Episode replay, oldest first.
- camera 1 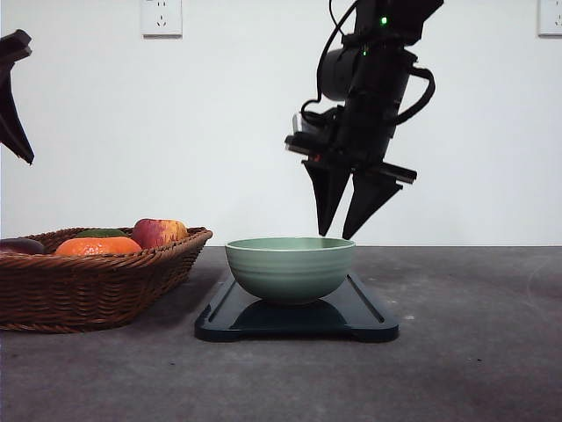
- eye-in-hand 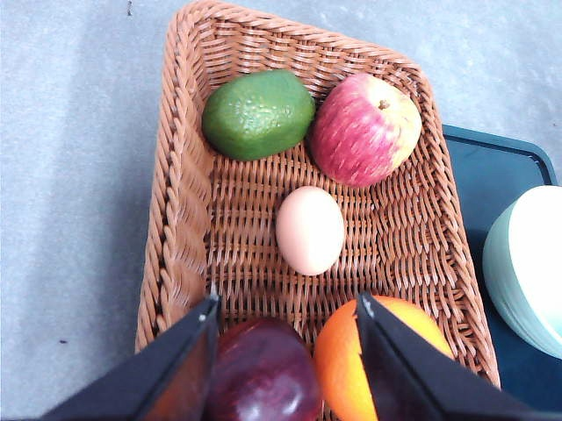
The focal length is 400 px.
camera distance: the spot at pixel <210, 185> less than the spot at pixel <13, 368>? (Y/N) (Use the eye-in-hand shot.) N
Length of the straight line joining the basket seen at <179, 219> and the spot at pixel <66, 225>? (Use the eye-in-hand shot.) 3.4 inches
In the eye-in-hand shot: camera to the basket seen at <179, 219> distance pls 8.0 inches
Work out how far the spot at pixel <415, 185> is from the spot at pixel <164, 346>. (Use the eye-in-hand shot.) 9.4 inches
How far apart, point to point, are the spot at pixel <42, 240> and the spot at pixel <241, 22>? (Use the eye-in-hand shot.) 7.3 inches
